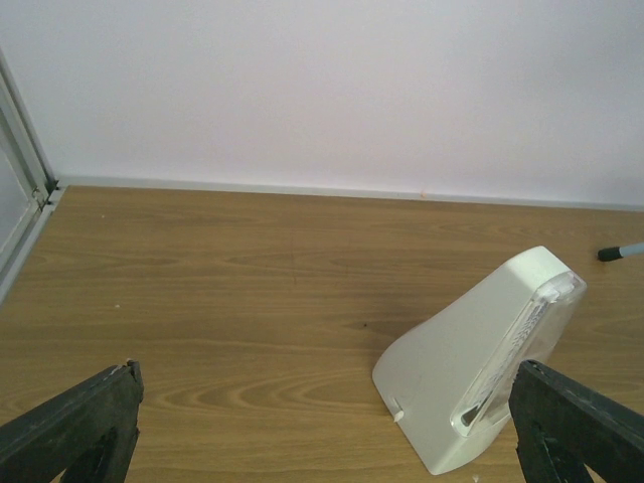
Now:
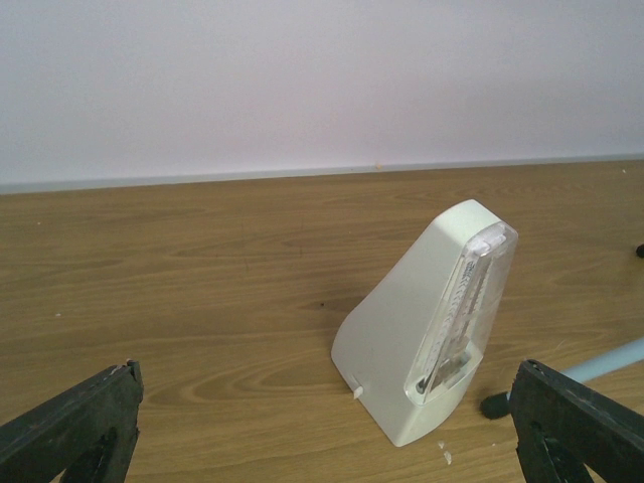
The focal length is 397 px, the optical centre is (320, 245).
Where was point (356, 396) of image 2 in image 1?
[396, 420]
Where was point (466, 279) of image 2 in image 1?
[531, 321]
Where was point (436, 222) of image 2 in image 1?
[507, 265]
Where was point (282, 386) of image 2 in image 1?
[324, 401]
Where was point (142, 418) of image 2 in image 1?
[191, 415]
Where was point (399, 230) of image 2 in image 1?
[443, 261]
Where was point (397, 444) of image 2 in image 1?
[433, 472]
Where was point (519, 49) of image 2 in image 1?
[578, 96]
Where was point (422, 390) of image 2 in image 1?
[466, 423]
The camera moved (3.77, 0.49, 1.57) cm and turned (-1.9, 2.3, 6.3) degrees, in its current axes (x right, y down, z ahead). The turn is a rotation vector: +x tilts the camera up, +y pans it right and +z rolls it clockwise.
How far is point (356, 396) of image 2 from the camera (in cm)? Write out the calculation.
Match in image 1: (396, 420)
Lens distortion: small
With the camera's turn undone = (396, 420) rotated by (1.9, -2.3, -6.3) degrees = (396, 395)
Disparity in x = 396 − 356 = 40 px
Pixels from centre = 396 − 320 = 76 px
Depth = (focal length × move right − pixels from centre × move ahead) / disparity = (397 × 3.77 − 76 × 1.57) / 40 = (1496.69 − 119.32) / 40 = 1377.37 / 40 = 34.4 cm
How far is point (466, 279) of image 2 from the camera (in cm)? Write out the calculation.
Match in image 1: (531, 321)
Lens distortion: small
With the camera's turn undone = (531, 321) rotated by (1.9, -2.3, -6.3) degrees = (516, 284)
Disparity in x = 516 − 466 = 50 px
Pixels from centre = 516 − 320 = 196 px
Depth = (focal length × move right − pixels from centre × move ahead) / disparity = (397 × 3.77 − 196 × 1.57) / 50 = (1496.69 − 307.72) / 50 = 1188.97 / 50 = 23.8 cm
